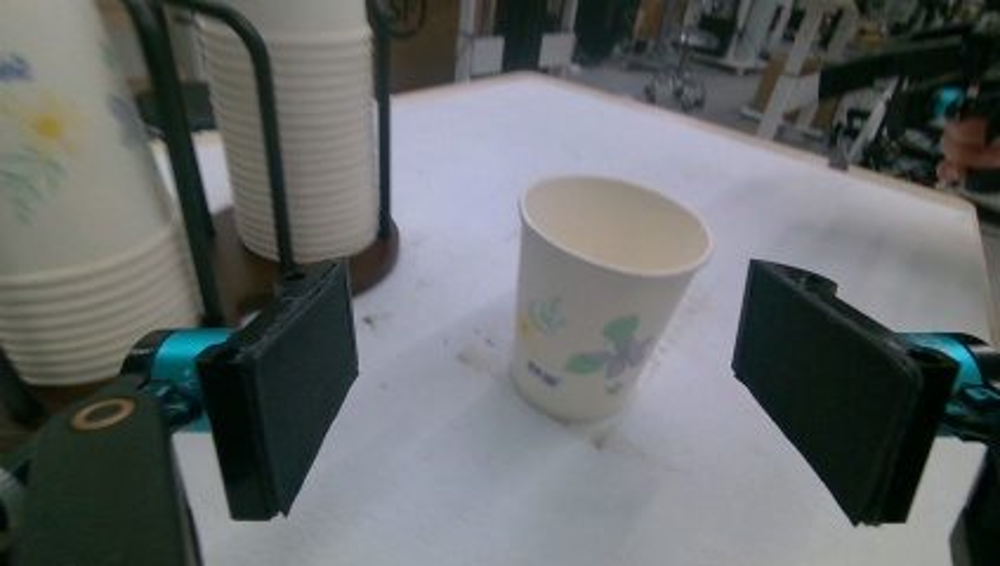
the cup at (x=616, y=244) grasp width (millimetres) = 57
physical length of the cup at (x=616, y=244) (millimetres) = 98
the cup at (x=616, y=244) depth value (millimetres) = 220
